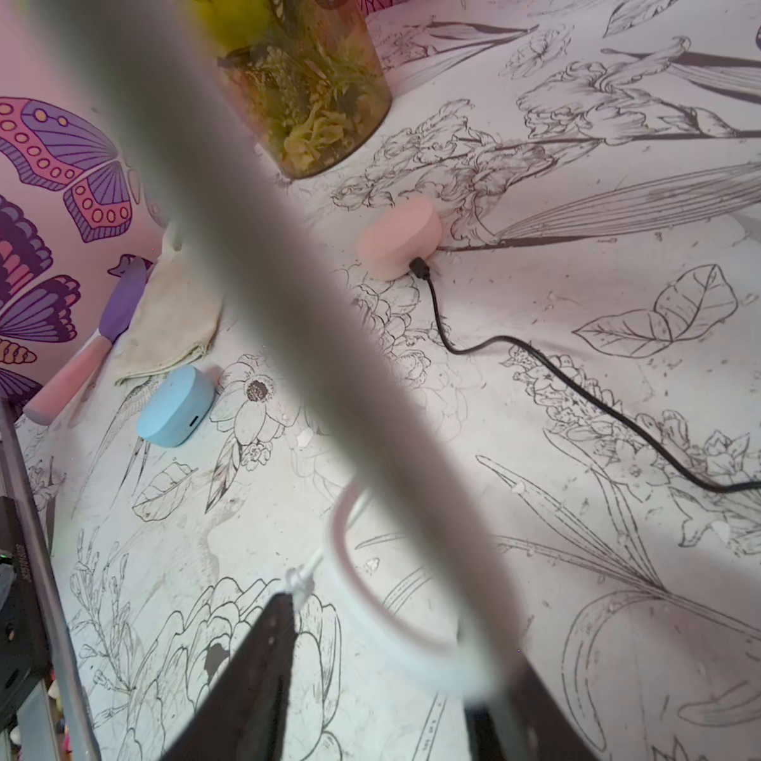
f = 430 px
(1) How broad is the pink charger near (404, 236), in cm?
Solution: 6 cm.
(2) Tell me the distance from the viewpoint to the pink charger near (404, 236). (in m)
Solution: 0.28 m.
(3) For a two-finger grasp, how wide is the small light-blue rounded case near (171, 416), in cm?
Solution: 4 cm.
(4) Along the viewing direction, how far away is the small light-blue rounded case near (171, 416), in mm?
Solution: 301 mm.
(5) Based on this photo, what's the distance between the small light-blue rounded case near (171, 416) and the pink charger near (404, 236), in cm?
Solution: 20 cm.
